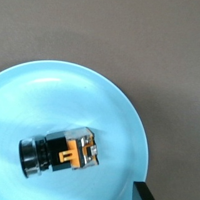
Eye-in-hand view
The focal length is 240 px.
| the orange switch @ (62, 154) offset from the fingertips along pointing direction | 42 millimetres |
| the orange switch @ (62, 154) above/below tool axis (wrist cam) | 15 millimetres up |
